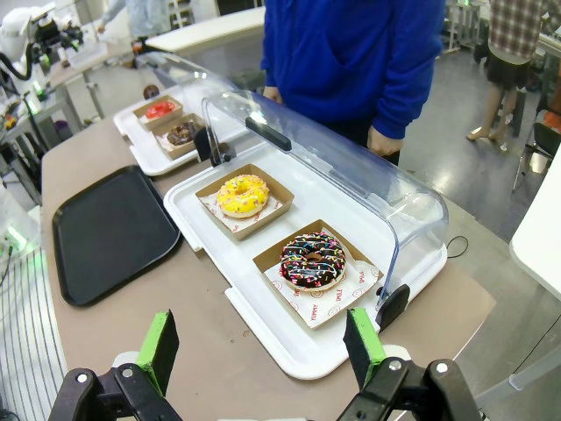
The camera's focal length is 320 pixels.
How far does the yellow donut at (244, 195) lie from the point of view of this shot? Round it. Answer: 55 cm.
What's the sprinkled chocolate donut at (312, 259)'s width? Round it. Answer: 9 cm.
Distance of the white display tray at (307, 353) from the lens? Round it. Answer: 38 cm.
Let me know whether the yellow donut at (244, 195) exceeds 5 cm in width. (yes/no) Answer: Yes.
